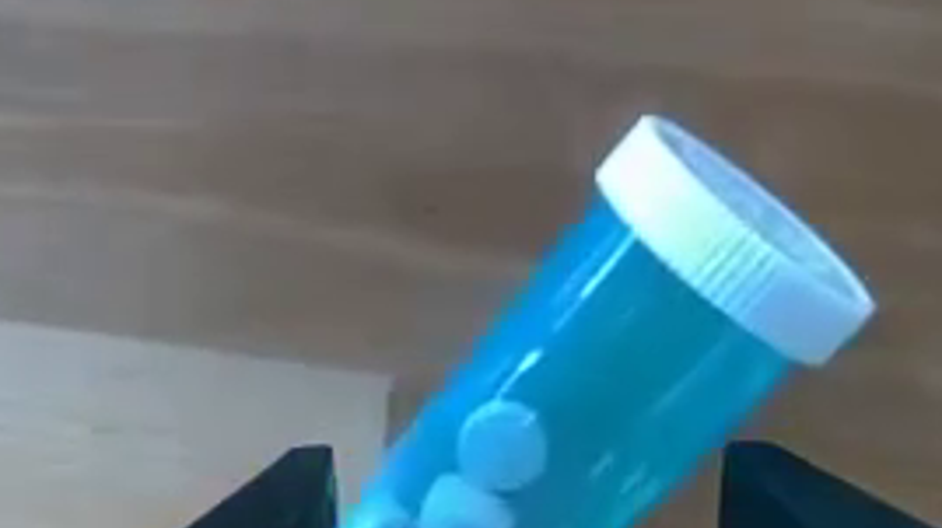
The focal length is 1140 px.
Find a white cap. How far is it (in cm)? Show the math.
Pixel: (723, 236)
Endpoints: (615, 146), (848, 337)
Span in the image = sqrt((848 - 615)**2 + (337 - 146)**2) = 301 px
Actual span ~ 2.6 cm
Distance = focal length * actual span / span in the image = 1140 * 2.6 / 301 = 9.8 cm
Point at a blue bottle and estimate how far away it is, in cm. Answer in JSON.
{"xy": [691, 295], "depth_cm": 10.1}
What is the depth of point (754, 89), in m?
0.11
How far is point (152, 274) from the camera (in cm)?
12.7
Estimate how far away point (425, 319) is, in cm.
12.4
